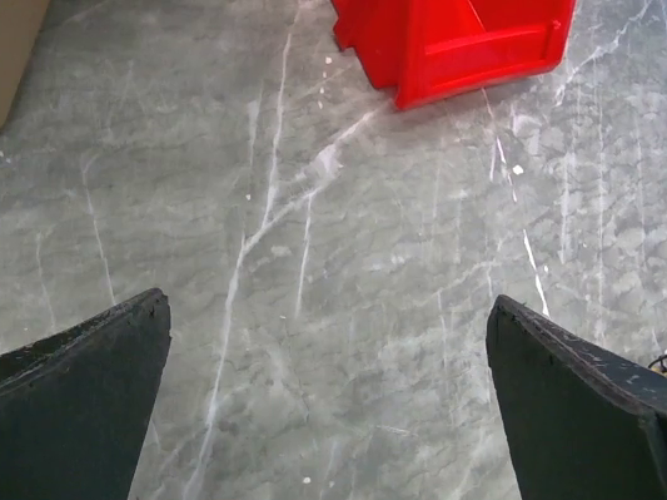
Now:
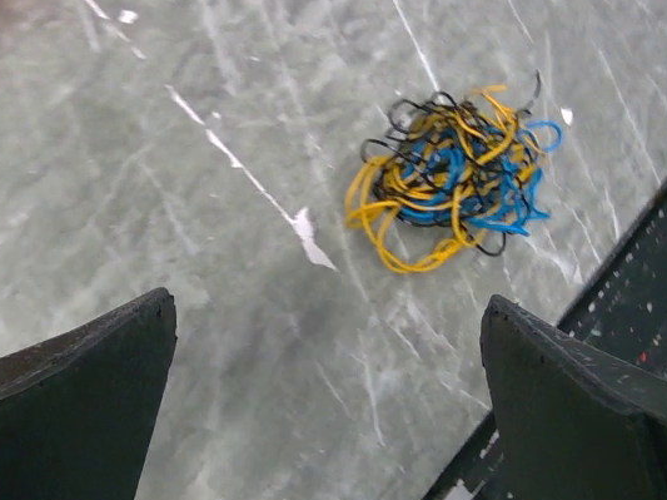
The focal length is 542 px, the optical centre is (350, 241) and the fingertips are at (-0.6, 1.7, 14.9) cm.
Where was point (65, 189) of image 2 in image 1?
[433, 258]
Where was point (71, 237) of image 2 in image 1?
[423, 294]
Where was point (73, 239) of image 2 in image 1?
[422, 296]
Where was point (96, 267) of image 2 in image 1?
[428, 326]
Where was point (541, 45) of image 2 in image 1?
out of view
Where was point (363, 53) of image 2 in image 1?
[655, 285]
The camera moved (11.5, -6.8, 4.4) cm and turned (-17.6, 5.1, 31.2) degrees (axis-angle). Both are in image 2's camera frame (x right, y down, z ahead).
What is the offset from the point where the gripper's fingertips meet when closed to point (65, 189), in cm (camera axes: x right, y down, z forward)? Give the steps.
In image 1: (433, 258)
Lens distortion: small
With the camera's turn undone = (433, 258) rotated by (17.6, -5.1, -31.2) degrees = (340, 61)
Disparity in x = 340 - 65 = 275 px
Pixels from centre = 340 - 350 = -10 px
Depth = (focal length * move right - pixels from centre * move ahead) / disparity = (542 * 11.5 - (-10) * 4.4) / 275 = (6233 - (-44)) / 275 = 6277 / 275 = 22.8 cm
Right of the camera = (x - centre x) * depth / focal length = (65 - 350) * 22.8 / 542 = -12.0 cm
Down from the camera = (y - centre y) * depth / focal length = (189 - 241) * 22.8 / 542 = -2.2 cm
Offset = (right, down, depth) - fingertips = (-12.0, -2.2, 22.8) - (-0.6, 1.7, 14.9) = (-11.4, -3.9, 7.9) cm
Between the fingers? no
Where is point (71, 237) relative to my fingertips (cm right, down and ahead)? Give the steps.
In image 1: (423, 294)
Lens distortion: small
With the camera's turn undone = (423, 294) rotated by (17.6, -5.1, -31.2) degrees = (350, 100)
Disparity in x = 350 - 71 = 279 px
Pixels from centre = 350 - 350 = 0 px
Depth = (focal length * move right - pixels from centre * move ahead) / disparity = (542 * 11.5 - 0 * 4.4) / 279 = (6233 - 0) / 279 = 6233 / 279 = 22.3 cm
Right of the camera = (x - centre x) * depth / focal length = (71 - 350) * 22.3 / 542 = -11.5 cm
Down from the camera = (y - centre y) * depth / focal length = (237 - 241) * 22.3 / 542 = -0.2 cm
Offset = (right, down, depth) - fingertips = (-11.5, -0.2, 22.3) - (-0.6, 1.7, 14.9) = (-10.9, -1.9, 7.4) cm
Between the fingers? no
